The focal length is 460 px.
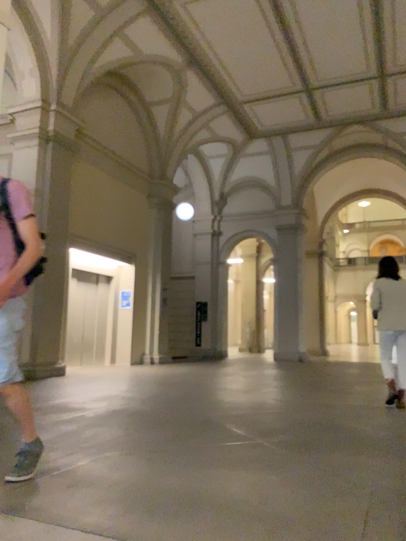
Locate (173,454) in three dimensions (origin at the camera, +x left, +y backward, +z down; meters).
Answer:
(0.19, -2.89, 1.18)

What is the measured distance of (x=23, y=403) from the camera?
2.39 m

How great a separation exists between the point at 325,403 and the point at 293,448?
1792 millimetres

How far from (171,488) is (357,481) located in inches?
39.5

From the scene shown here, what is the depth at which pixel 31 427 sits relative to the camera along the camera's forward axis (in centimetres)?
250

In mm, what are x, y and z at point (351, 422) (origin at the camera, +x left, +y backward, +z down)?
(-1268, -3920, 1325)

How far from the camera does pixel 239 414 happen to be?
421 centimetres

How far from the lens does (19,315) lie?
7.46 feet

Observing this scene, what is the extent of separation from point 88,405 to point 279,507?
2774 millimetres

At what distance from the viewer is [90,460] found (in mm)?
2717

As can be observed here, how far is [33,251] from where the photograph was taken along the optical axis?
235 centimetres

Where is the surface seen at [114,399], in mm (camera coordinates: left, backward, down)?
(944, -4793, 1375)

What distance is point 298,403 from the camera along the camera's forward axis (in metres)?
4.75

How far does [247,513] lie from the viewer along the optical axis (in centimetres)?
200

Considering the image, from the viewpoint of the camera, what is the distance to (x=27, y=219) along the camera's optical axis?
2.32 metres
